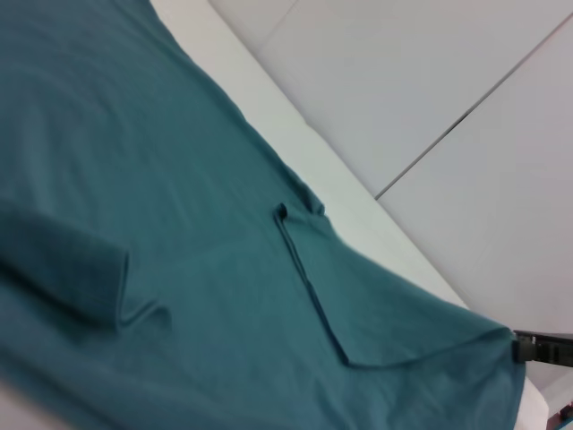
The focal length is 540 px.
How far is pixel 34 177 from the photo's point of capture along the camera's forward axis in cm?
31.8

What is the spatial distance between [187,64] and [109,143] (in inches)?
11.65

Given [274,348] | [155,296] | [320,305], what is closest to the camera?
[155,296]

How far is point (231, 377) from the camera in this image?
0.320 m

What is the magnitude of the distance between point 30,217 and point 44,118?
11.8 cm

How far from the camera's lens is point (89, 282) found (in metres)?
0.280

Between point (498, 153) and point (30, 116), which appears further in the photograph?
point (498, 153)

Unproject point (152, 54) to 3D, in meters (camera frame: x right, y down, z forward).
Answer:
(-0.146, -0.188, 0.627)

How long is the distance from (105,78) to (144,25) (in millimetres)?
224

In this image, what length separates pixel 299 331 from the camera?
0.413m

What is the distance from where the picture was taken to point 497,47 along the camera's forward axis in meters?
0.882

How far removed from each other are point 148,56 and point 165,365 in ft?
1.372

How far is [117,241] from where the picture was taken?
0.332 m

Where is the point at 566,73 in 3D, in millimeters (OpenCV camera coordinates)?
(434, -220, 838)

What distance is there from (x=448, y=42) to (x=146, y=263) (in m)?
0.755

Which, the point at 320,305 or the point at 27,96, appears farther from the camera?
the point at 320,305

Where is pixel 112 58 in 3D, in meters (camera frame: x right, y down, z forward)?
(-0.161, -0.154, 0.528)

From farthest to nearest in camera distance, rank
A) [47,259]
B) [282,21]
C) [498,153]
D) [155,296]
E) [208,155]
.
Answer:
[282,21], [498,153], [208,155], [155,296], [47,259]

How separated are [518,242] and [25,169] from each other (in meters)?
0.765

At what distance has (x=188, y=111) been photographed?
574 millimetres

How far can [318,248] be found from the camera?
0.556m

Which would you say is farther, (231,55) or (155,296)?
(231,55)

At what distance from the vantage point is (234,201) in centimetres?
49.6
